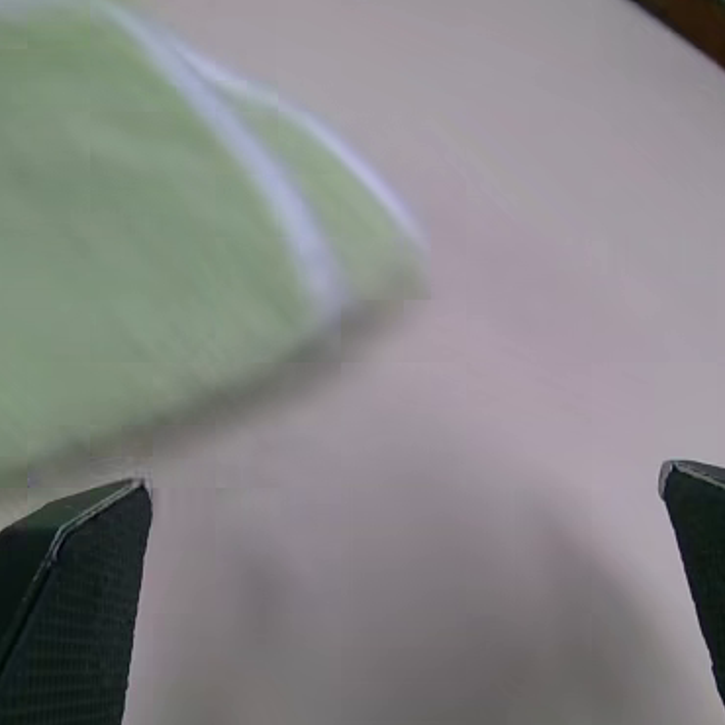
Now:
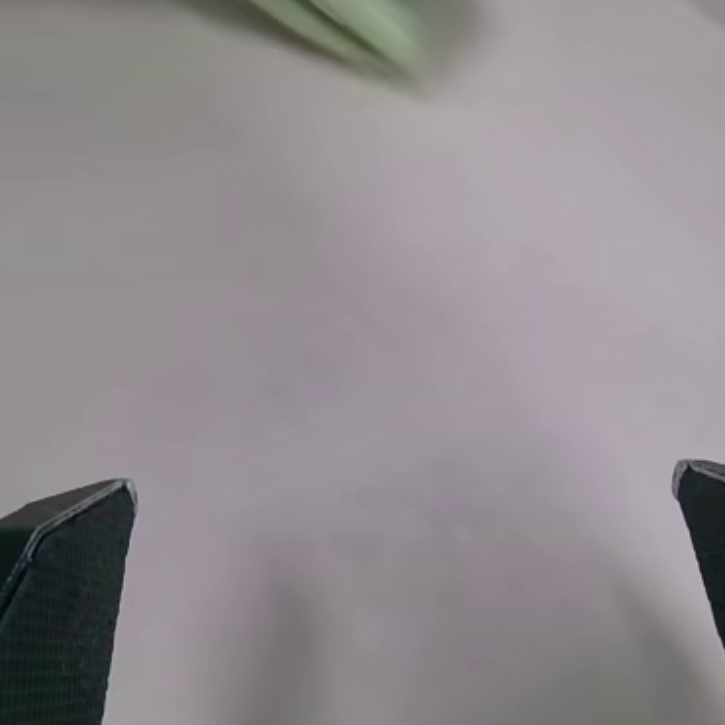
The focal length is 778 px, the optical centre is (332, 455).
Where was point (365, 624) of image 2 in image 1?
hidden
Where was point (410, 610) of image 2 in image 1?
hidden
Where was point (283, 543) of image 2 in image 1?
out of view
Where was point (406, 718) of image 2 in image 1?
hidden
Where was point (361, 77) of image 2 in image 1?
out of view
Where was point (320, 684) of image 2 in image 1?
hidden
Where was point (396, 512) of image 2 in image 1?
[101, 391]
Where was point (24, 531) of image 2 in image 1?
on the gripper
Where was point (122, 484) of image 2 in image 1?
on the gripper
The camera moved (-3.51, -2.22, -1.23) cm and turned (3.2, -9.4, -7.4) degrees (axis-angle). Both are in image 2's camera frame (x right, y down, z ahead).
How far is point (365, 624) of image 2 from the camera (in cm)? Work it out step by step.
Match in image 1: hidden, so can't triangulate
Estimated depth ≈ 16.5 cm
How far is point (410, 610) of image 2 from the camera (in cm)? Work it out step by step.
Match in image 1: hidden, so can't triangulate
Estimated depth ≈ 16.9 cm
